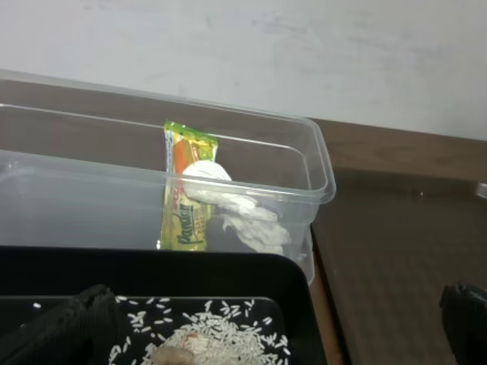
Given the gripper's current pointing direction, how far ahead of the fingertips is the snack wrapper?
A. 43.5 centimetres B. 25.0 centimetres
B

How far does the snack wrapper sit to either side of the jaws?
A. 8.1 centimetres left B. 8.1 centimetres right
A

